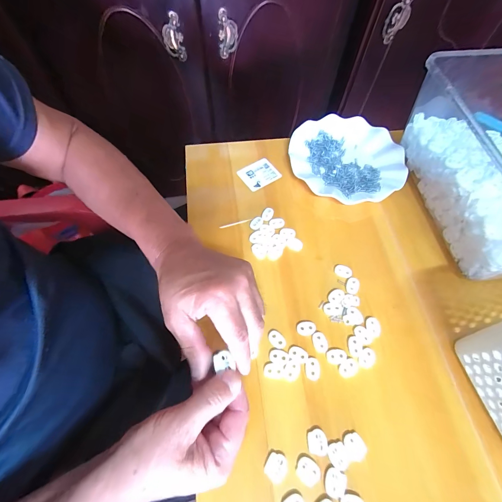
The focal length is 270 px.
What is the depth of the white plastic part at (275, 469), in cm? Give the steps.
Endpoints: (275, 450), (275, 484)
Physical size ≈ 3.4 cm
Size in the image = 484 − 450 = 34 px
Depth = focal length × physical size / size in the image = 270 × 3.4 / 34 = 27.0 cm
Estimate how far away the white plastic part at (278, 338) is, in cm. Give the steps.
Endpoints: (270, 330), (283, 348)
Physical size ≈ 2.7 cm
Size in the image = √((283 − 270)² + (348 − 330)²) = 22 px
Depth = focal length × physical size / size in the image = 270 × 2.7 / 22 = 33.1 cm
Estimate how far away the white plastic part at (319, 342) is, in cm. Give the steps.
Endpoints: (314, 332), (325, 353)
Physical size ≈ 2.8 cm
Size in the image = √((325 − 314)² + (353 − 332)²) = 24 px
Depth = focal length × physical size / size in the image = 270 × 2.8 / 24 = 31.5 cm
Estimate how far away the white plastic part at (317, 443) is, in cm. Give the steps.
Endpoints: (317, 427), (317, 456)
Physical size ≈ 3.0 cm
Size in the image = 456 − 427 = 29 px
Depth = focal length × physical size / size in the image = 270 × 3.0 / 29 = 27.9 cm
